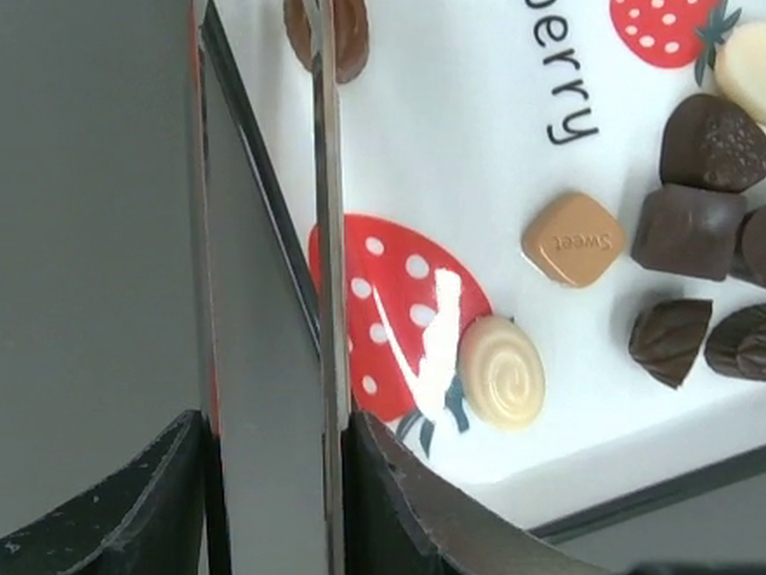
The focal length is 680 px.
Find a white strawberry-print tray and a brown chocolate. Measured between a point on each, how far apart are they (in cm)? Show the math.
White strawberry-print tray: at (535, 52), depth ~ 21.4 cm
Brown chocolate: at (667, 336), depth ~ 21.1 cm
Gap across the image ~ 9.8 cm
Depth gap = 21.4 - 21.1 = 0.3 cm
Straight-line distance = sqrt(gap across the image**2 + depth gap**2) = sqrt(9.8**2 + 0.3**2) = 9.8 cm
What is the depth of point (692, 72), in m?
0.216
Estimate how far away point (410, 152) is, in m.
0.218
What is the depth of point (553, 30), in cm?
21.3
